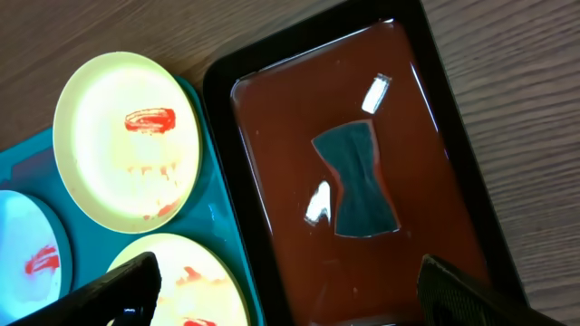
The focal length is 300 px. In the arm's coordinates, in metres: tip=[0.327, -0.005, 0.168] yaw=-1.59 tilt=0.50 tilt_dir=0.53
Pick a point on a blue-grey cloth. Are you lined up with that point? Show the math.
Blue-grey cloth: at (357, 181)
Spot straight below the gripper: (339, 203)
Error right in the picture ≈ 0.015 m
Error up in the picture ≈ 0.019 m
Picture right, in the arm's axes = (cos(yaw), sin(yaw)) = (cos(-1.59), sin(-1.59)) = (-0.019, -1.000)
Picture up, in the arm's axes = (-sin(yaw), cos(yaw)) = (1.000, -0.019)
Move = error right * picture right + error up * picture up = 0.015 * (-0.019, -1.000) + 0.019 * (1.000, -0.019) = (0.019, -0.015) m
Goal = tip + move = (0.327, -0.005) + (0.019, -0.015) = (0.346, -0.020) m
Distance to move = sqrt(0.019^2 + (-0.015)^2) = 0.024 m
Lined up (within 0.02 m)? 0.024 >= 0.02, so no
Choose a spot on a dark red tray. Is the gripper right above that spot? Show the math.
Dark red tray: at (271, 118)
Spot straight below the gripper: (339, 203)
Error right in the picture ≈ -0.066 m
Error up in the picture ≈ 0.076 m
Picture right, in the arm's axes = (cos(yaw), sin(yaw)) = (cos(-1.59), sin(-1.59)) = (-0.019, -1.000)
Picture up, in the arm's axes = (-sin(yaw), cos(yaw)) = (1.000, -0.019)
Move = error right * picture right + error up * picture up = -0.066 * (-0.019, -1.000) + 0.076 * (1.000, -0.019) = (0.077, 0.065) m
Goal = tip + move = (0.327, -0.005) + (0.077, 0.065) = (0.404, 0.060) m
Distance to move = sqrt(0.077^2 + 0.065^2) = 0.101 m
Lined up (within 0.02 m)? 0.101 >= 0.02, so no
